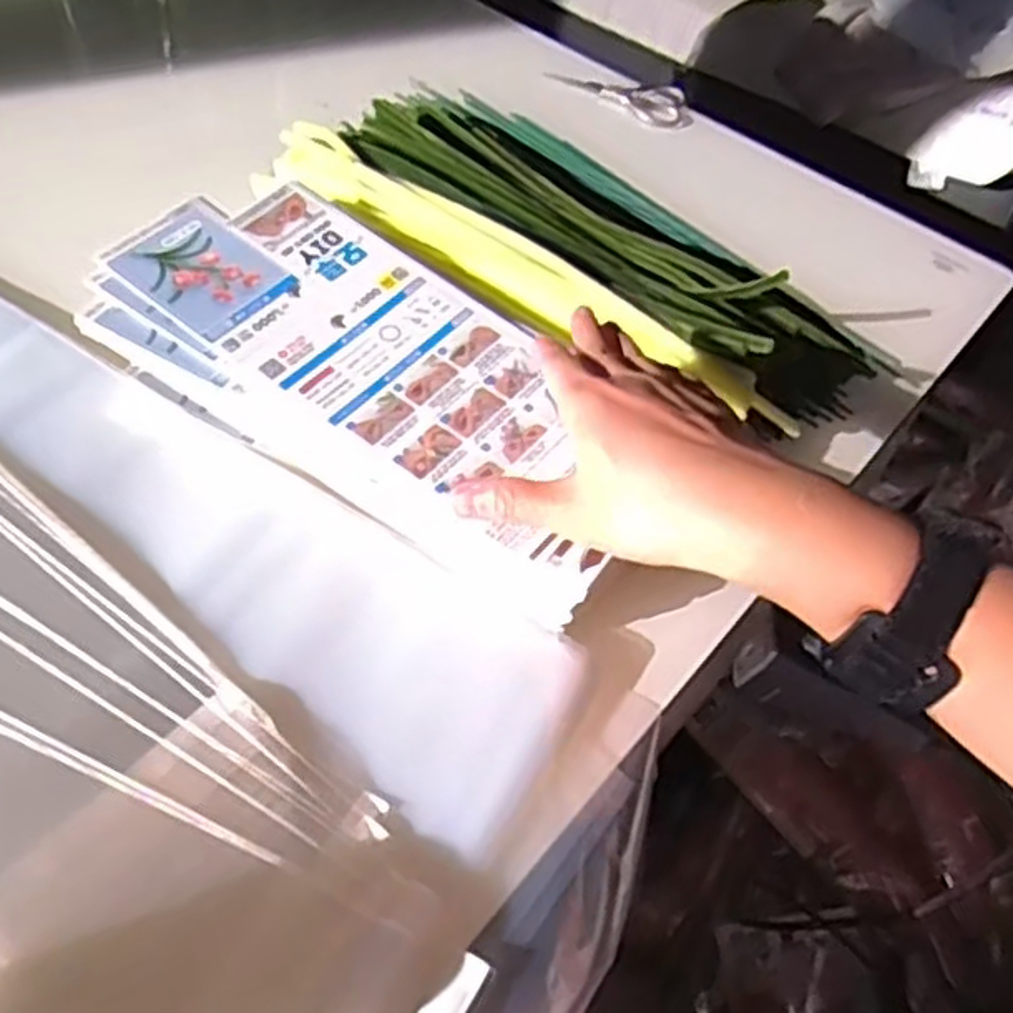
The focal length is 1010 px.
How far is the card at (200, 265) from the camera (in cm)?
51.0
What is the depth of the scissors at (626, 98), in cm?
74.6
